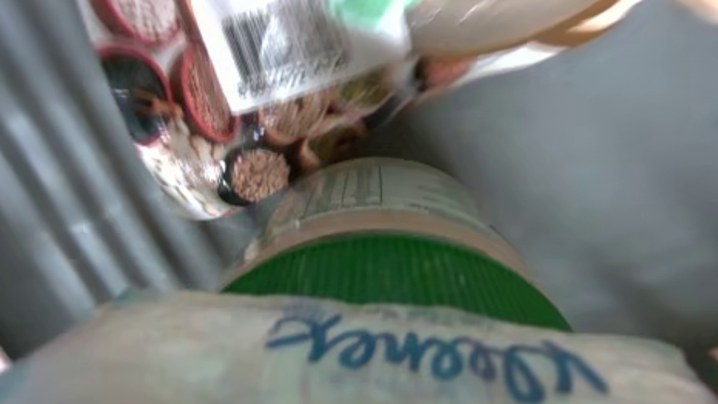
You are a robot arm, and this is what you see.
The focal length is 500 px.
The camera is separated from point (239, 153) by 11.5 cm.
From the viewpoint of this photo, point (165, 130) is 11.5 cm away.
Point (396, 73) has a depth from the camera of 10.4 cm.
The image puts point (80, 139) at a depth of 13.9 cm.
Point (643, 128) appears at a camera distance of 13.8 cm.
Straight-line distance, point (239, 153) to point (80, 139): 5.4 cm.
